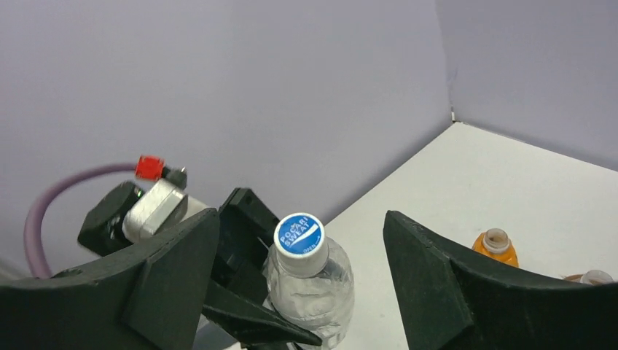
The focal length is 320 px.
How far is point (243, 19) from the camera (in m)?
0.555
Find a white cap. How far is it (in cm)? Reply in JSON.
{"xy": [301, 246], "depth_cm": 17.7}
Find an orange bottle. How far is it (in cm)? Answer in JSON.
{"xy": [492, 243], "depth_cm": 42.6}
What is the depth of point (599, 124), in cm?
62.8
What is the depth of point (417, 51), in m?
0.784
